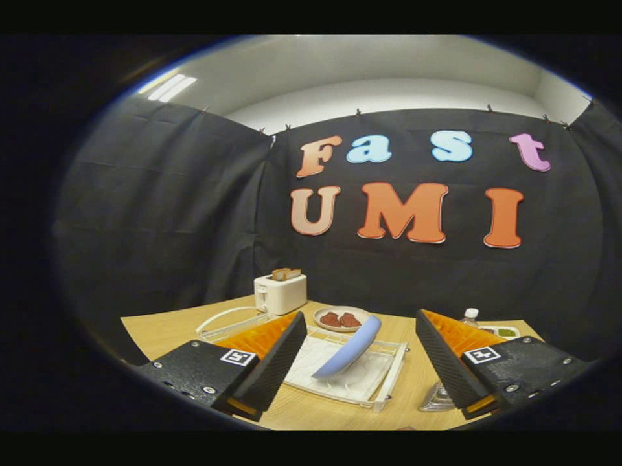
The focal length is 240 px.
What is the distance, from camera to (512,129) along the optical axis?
0.49 meters

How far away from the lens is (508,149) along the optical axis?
505mm

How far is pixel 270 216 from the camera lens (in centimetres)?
108.3

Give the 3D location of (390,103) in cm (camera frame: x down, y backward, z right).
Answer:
(-65.7, -93.2, 32.6)

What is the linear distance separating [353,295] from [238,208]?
2.297 feet

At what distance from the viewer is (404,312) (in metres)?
0.67

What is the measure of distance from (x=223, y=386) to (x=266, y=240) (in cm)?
103.6

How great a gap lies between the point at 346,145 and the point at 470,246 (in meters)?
0.59

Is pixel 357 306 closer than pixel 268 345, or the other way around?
pixel 268 345

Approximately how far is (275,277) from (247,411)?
0.69 meters

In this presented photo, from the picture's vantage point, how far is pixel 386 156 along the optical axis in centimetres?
76.8

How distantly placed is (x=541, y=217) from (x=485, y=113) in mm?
430

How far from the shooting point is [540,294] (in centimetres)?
40.8

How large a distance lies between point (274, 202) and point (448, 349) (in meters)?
1.05

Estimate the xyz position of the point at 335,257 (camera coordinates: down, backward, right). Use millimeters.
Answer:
(90, -845, 90)

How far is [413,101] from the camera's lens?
2.850ft

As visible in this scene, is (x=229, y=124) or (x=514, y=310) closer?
(x=514, y=310)

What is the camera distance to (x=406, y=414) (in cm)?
22.5

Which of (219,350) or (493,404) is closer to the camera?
(493,404)

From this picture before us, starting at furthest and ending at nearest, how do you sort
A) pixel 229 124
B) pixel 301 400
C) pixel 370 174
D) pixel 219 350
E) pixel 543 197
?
pixel 229 124
pixel 370 174
pixel 543 197
pixel 301 400
pixel 219 350

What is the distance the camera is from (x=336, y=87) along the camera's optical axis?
1124 mm

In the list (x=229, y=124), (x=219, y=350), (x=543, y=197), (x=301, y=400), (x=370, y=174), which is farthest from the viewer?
(x=229, y=124)

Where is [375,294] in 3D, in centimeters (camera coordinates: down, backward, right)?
(20.4, -73.8, 21.2)
